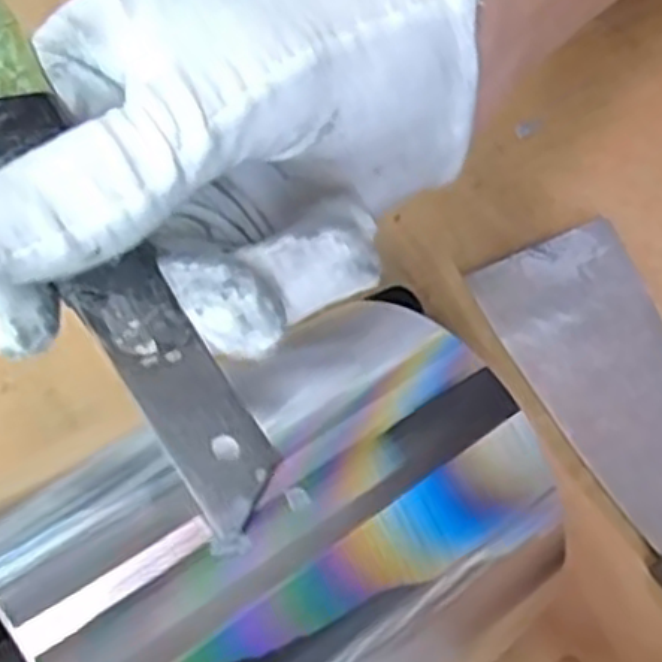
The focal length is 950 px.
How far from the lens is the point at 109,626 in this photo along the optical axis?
173 mm

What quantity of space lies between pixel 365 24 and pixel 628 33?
0.547 ft

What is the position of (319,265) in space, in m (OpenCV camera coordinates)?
(-0.002, -0.013, 0.191)

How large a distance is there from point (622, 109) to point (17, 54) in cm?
20.2

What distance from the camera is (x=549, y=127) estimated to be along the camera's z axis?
0.305m

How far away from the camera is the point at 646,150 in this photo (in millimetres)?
303

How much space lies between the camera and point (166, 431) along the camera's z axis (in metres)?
0.169

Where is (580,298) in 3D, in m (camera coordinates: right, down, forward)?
(0.074, -0.010, 0.281)

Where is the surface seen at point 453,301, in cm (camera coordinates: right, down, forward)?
(3.8, -1.0, 29.1)

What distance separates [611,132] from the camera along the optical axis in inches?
12.03

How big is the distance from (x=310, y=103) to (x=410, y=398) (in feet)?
0.239

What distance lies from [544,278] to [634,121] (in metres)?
0.069

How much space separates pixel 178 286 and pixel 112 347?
1.8cm

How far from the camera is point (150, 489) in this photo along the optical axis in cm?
18.0

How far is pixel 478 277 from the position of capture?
0.283 metres

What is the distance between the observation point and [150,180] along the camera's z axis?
168mm

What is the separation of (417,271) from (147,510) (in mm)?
140

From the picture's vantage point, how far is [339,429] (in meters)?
0.208
